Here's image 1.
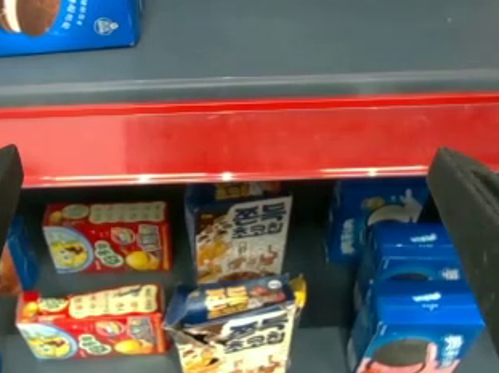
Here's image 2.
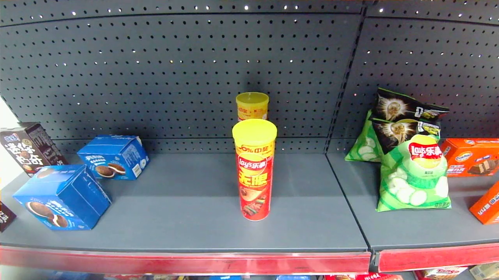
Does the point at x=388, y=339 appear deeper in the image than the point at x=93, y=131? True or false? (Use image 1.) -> True
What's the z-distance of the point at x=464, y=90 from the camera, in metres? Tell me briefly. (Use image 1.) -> Looks like 0.26 m.
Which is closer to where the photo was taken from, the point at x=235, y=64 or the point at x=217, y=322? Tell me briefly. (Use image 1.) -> The nearer one is the point at x=235, y=64.
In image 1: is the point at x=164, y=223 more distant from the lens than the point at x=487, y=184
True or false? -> True
